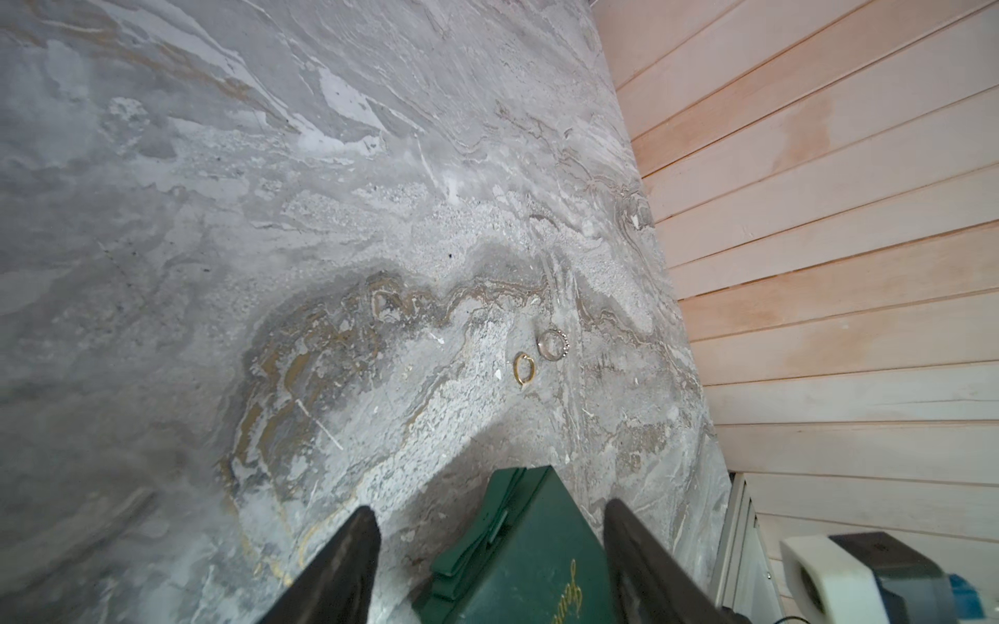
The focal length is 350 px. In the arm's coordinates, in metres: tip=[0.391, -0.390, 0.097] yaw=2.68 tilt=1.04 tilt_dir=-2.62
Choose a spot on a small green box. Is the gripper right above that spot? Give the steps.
Small green box: at (519, 561)
Going straight down, the gripper lands at: (364, 493)
Error right in the image ~ 0.058 m
Error up in the image ~ -0.028 m
Image right, in the arm's axes = (cos(yaw), sin(yaw)) = (cos(2.68), sin(2.68)) = (-0.895, 0.445)
Image up, in the arm's axes = (-sin(yaw), cos(yaw)) = (-0.445, -0.895)
Move = error right * image right + error up * image up = 0.058 * (-0.895, 0.445) + (-0.028) * (-0.445, -0.895) = (-0.039, 0.051) m
Goal = tip + move = (0.391, -0.390) + (-0.039, 0.051) = (0.352, -0.339) m
Distance to move = sqrt((-0.039)**2 + 0.051**2) = 0.064 m
Lined up (within 0.02 m)? 0.064 >= 0.02, so no
